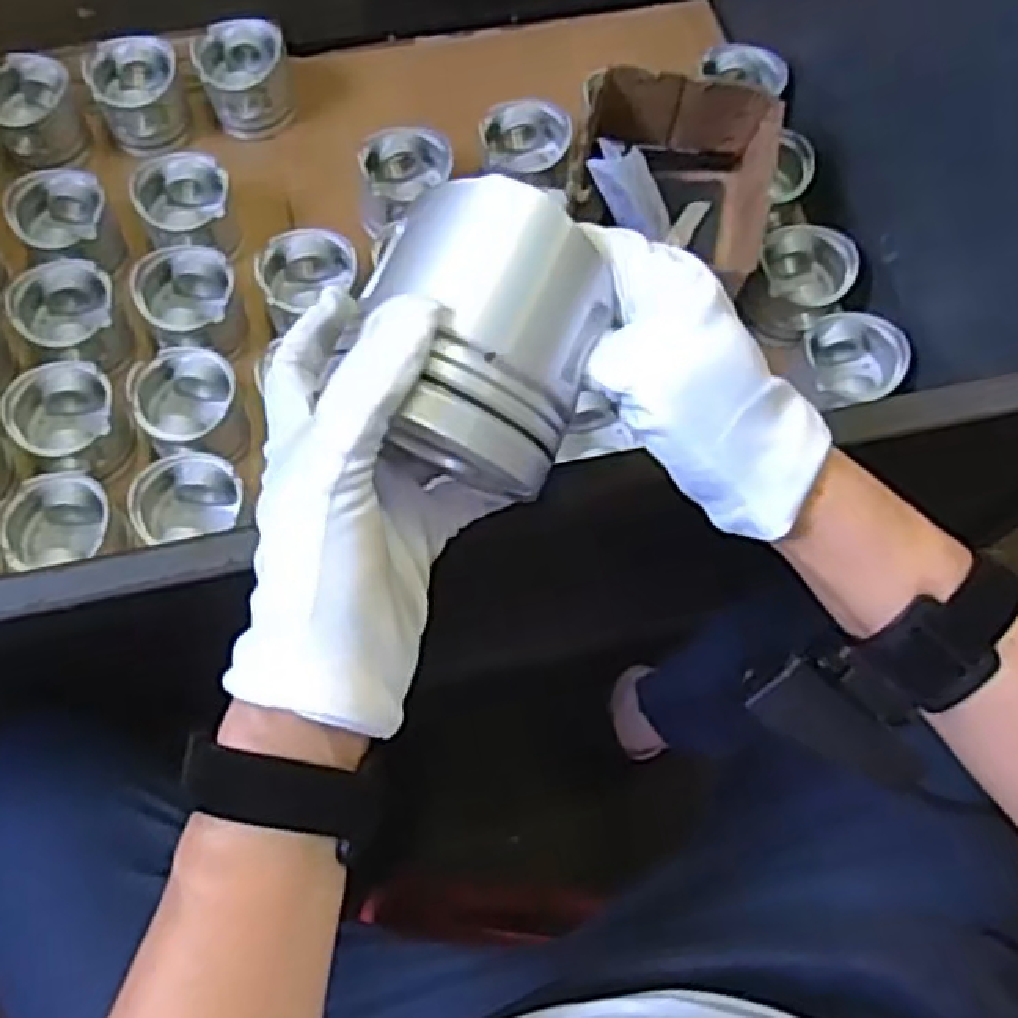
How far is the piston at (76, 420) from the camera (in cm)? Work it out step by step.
Opposite edges: (0, 422), (130, 422)
True size: about 11.8 cm
Apparent size = 130 - 0 = 130 px
Focal length: about 1010 px
Depth = focal length * true size / apparent size = 1010 * 11.8 / 130 = 91.7 cm
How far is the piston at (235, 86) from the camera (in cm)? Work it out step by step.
Opposite edges: (241, 18), (241, 140)
True size: about 13.1 cm
Apparent size = 140 - 18 = 122 px
Depth = focal length * true size / apparent size = 1010 * 13.1 / 122 = 108.5 cm
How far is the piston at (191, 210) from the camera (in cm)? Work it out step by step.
Opposite edges: (131, 203), (232, 203)
True size: about 10.2 cm
Apparent size = 232 - 131 = 101 px
Depth = focal length * true size / apparent size = 1010 * 10.2 / 101 = 102.0 cm
